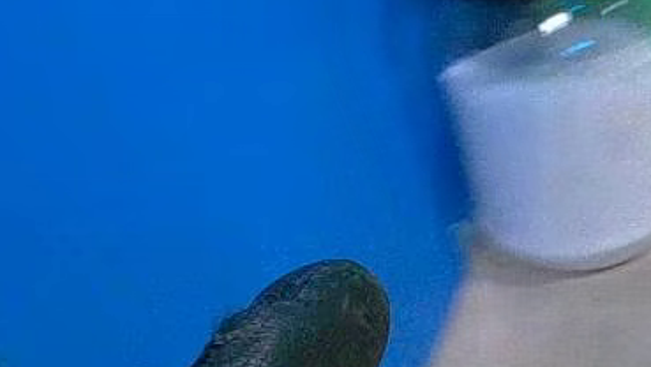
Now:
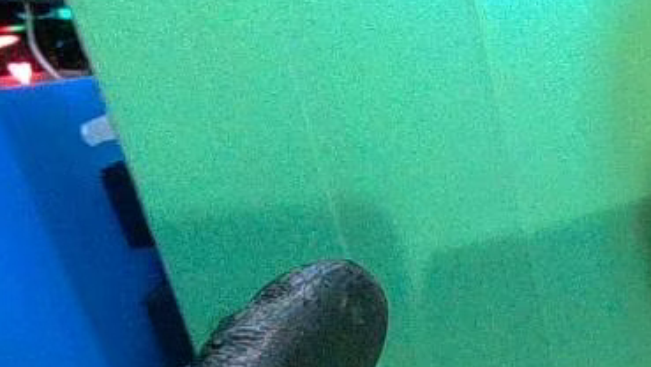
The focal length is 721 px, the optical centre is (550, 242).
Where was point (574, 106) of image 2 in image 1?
out of view
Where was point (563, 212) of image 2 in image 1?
out of view
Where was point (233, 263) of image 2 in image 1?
out of view
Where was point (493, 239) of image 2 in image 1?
out of view
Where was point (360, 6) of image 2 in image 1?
out of view
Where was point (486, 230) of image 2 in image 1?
out of view
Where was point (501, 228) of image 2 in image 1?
out of view
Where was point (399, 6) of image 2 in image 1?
out of view
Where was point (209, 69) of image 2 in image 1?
out of view
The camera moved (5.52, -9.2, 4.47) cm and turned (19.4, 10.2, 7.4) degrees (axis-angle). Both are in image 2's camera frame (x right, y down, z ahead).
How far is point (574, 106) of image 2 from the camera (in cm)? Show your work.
In image 1: out of view, so can't triangulate
Estimated depth ≈ 33.3 cm
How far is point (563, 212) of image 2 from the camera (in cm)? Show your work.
In image 1: out of view, so can't triangulate
Estimated depth ≈ 34.4 cm
